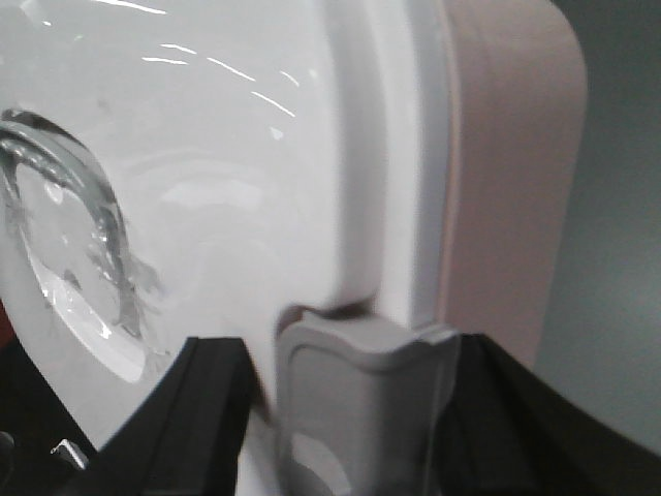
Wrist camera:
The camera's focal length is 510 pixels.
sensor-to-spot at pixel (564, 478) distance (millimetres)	69
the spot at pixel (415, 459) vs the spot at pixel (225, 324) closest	spot at pixel (415, 459)
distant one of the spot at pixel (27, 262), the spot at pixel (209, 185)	spot at pixel (27, 262)
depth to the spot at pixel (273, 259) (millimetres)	100
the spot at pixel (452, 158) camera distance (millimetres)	85
